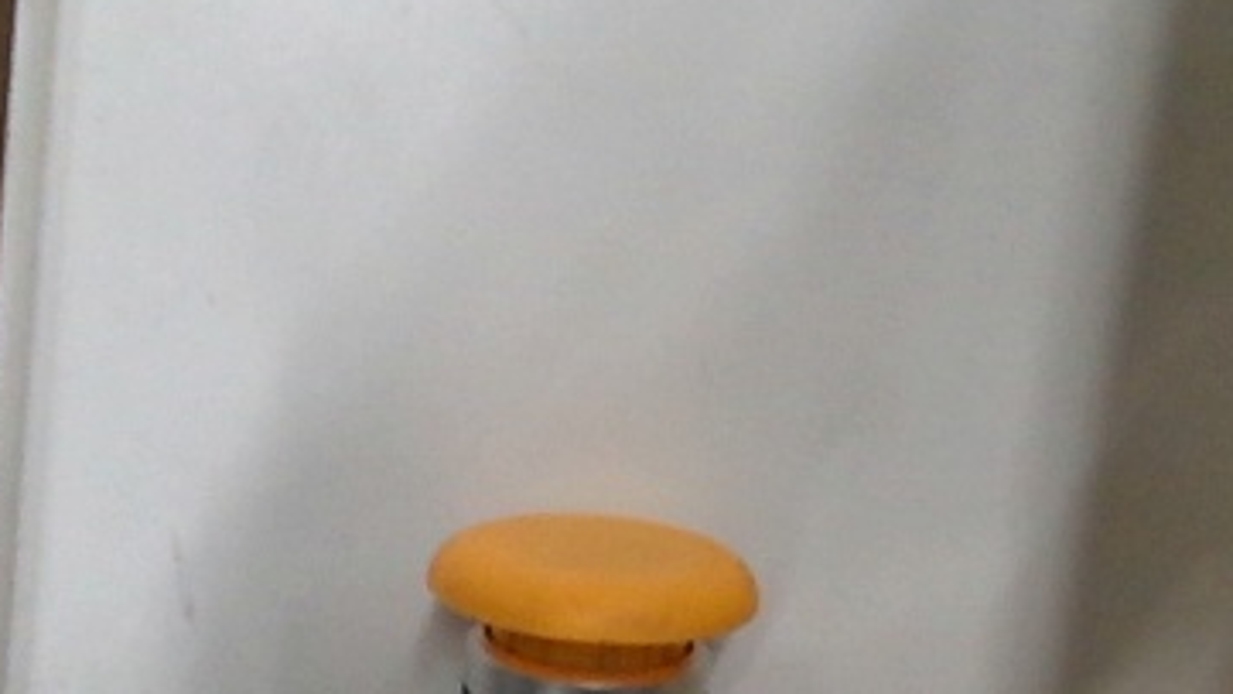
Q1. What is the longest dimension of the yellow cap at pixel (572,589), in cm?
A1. Estimated 4.0 centimetres.

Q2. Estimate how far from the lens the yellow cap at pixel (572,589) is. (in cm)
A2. Somewhere near 15.1 centimetres.

